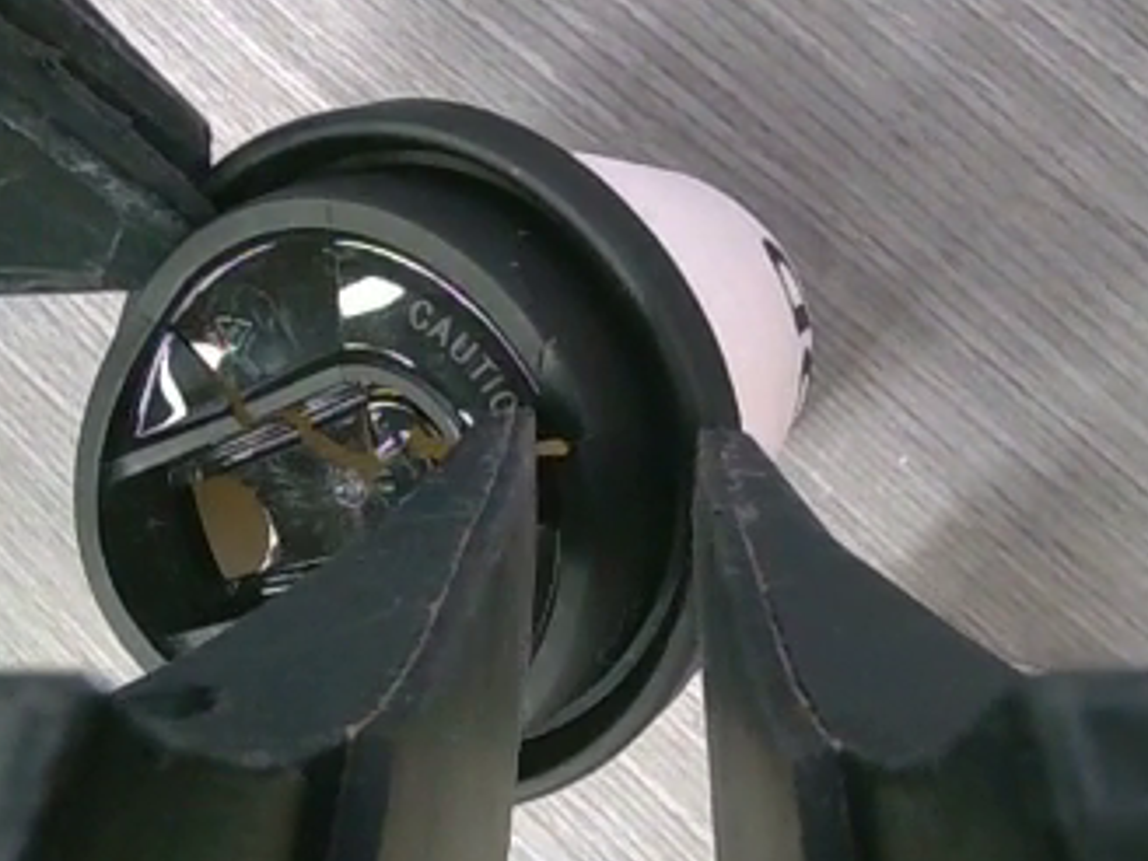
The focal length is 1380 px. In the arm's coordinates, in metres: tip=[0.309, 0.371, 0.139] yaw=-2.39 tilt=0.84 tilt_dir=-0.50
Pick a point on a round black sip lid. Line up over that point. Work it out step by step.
Round black sip lid: pixel (407, 271)
Going straight down, the gripper lands at: (617, 463)
Offset right in the picture ≈ -0.024 m
Offset up in the picture ≈ 0.021 m
Picture right, in the arm's axes = (cos(yaw), sin(yaw)) = (cos(-2.39), sin(-2.39)) = (-0.731, -0.683)
Picture up, in the arm's axes = (-sin(yaw), cos(yaw)) = (0.683, -0.731)
Move = offset right × picture right + offset up × picture up = -0.024 × (-0.731, -0.683) + 0.021 × (0.683, -0.731) = (0.032, 0.001) m
New position = tip + move = (0.309, 0.371) + (0.032, 0.001) = (0.341, 0.372) m
Length of the move = √(0.032² + 0.001²) = 0.032 m
Lined up to begin with (within 0.02 m)? 0.032 ≥ 0.02, so no
